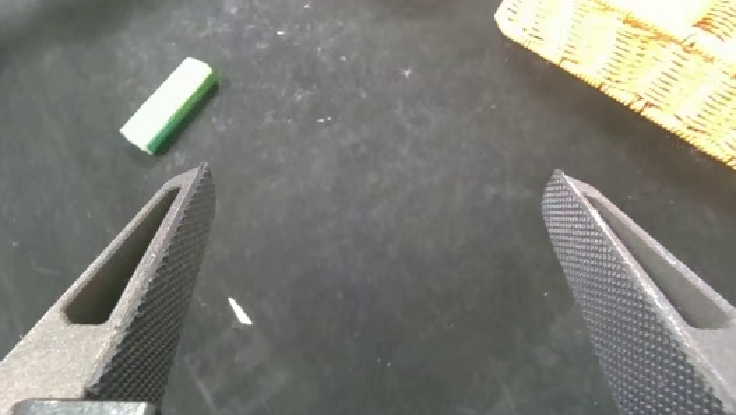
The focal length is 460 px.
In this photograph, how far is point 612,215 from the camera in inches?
4.36

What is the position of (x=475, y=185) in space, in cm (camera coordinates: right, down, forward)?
(6.9, -1.4, 29.5)

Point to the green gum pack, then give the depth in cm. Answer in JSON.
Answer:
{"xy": [169, 106], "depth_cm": 33.7}

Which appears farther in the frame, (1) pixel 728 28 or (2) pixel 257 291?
(1) pixel 728 28

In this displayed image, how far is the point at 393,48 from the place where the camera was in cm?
35.5

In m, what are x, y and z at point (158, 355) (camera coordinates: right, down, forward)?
(-0.044, 0.031, 0.092)

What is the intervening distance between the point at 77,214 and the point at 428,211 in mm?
255

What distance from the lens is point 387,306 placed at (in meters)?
0.27

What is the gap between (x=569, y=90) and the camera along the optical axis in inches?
12.50

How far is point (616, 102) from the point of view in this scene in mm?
309

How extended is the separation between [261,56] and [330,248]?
182 millimetres

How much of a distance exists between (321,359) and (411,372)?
0.05 m

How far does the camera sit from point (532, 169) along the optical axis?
0.29 meters

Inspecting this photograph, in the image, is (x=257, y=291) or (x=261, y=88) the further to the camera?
(x=261, y=88)

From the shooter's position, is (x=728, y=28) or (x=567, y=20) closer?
(x=567, y=20)

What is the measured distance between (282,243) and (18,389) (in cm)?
22.6

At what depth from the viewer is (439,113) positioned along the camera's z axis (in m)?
0.32

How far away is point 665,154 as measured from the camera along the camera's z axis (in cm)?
28.8
